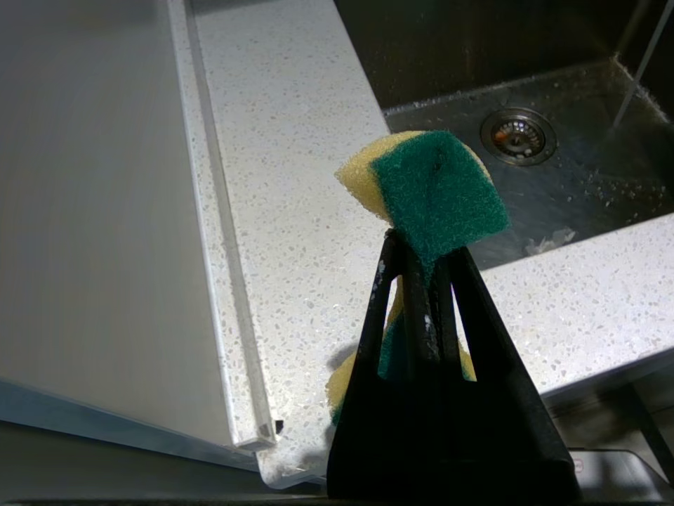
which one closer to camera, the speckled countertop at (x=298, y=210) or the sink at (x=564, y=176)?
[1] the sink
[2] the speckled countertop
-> 2
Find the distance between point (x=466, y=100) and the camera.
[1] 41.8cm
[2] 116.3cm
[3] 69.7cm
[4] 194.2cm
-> 3
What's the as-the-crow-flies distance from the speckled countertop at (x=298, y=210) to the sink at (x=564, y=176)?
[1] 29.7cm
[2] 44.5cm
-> 2
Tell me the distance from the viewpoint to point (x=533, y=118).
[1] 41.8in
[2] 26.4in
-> 2
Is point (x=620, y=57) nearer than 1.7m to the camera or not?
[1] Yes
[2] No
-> 1
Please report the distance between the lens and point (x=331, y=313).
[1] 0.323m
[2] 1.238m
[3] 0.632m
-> 1
